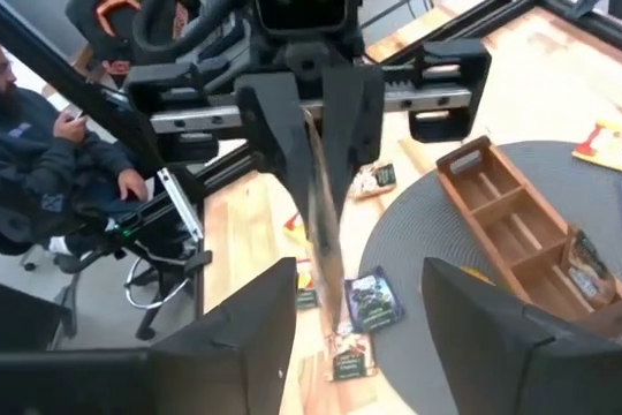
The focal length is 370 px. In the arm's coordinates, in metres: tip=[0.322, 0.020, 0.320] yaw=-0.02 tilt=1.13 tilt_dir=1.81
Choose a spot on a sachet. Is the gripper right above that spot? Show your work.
Sachet: at (323, 232)
Going straight down, the gripper lands: below the image
Gap right in the image ≈ -0.022 m
Gap up in the image ≈ 0.032 m
Image right, in the arm's axes = (cos(yaw), sin(yaw)) = (cos(-0.02), sin(-0.02)) = (1.000, -0.020)
Image up, in the arm's axes = (-sin(yaw), cos(yaw)) = (0.020, 1.000)
Move = gap right * image right + gap up * image up = -0.022 * (1.000, -0.020) + 0.032 * (0.020, 1.000) = (-0.021, 0.032) m
New position = tip + move = (0.322, 0.020) + (-0.021, 0.032) = (0.301, 0.052) m
Distance to move = sqrt((-0.021)^2 + 0.032^2) = 0.038 m
Lined up (within 0.02 m)? 0.038 >= 0.02, so no
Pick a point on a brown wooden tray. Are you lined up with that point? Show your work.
Brown wooden tray: at (516, 232)
Going straight down, the gripper lands: below the image
Gap right in the image ≈ 0.067 m
Gap up in the image ≈ 0.202 m
Image right, in the arm's axes = (cos(yaw), sin(yaw)) = (cos(-0.02), sin(-0.02)) = (1.000, -0.020)
Image up, in the arm's axes = (-sin(yaw), cos(yaw)) = (0.020, 1.000)
Move = gap right * image right + gap up * image up = 0.067 * (1.000, -0.020) + 0.202 * (0.020, 1.000) = (0.071, 0.201) m
New position = tip + move = (0.322, 0.020) + (0.071, 0.201) = (0.393, 0.221) m
Distance to move = sqrt(0.071^2 + 0.201^2) = 0.213 m
Lined up (within 0.02 m)? 0.213 >= 0.02, so no
